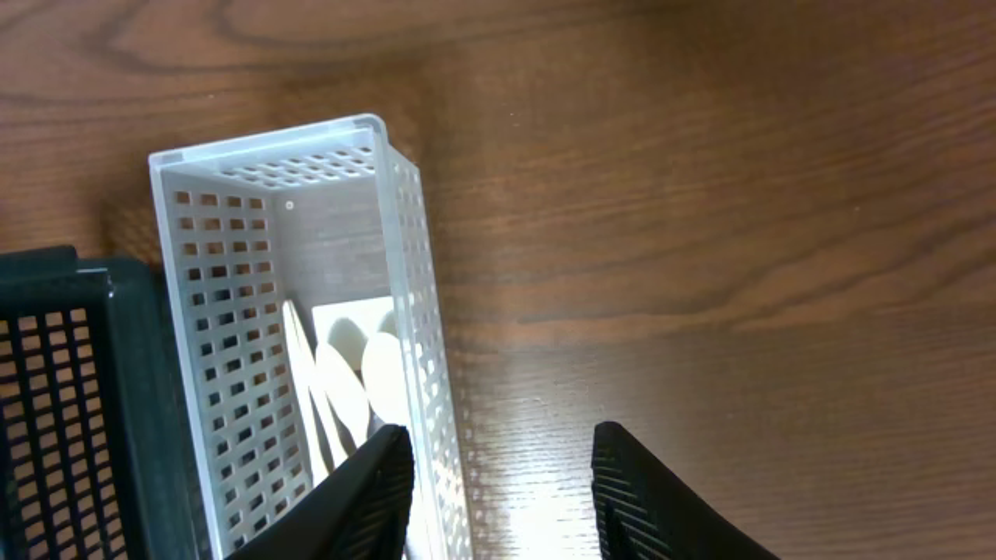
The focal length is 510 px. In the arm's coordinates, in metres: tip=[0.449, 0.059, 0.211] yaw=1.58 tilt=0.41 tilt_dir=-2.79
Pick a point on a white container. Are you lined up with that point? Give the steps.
White container: at (291, 209)
Spot straight below the gripper: (547, 319)
Gap right in the picture ≈ -0.166 m
Gap up in the picture ≈ 0.070 m
Picture right, in the arm's axes = (cos(yaw), sin(yaw)) = (cos(1.58), sin(1.58)) = (-0.009, 1.000)
Picture up, in the arm's axes = (-sin(yaw), cos(yaw)) = (-1.000, -0.009)
Move = gap right × picture right + gap up × picture up = -0.166 × (-0.009, 1.000) + 0.070 × (-1.000, -0.009) = (-0.069, -0.167) m
Goal = tip + move = (0.449, 0.059) + (-0.069, -0.167) = (0.380, -0.108) m
Length of the move = √((-0.069)² + (-0.167)²) = 0.181 m
Lined up (within 0.02 m)? 0.181 ≥ 0.02, so no
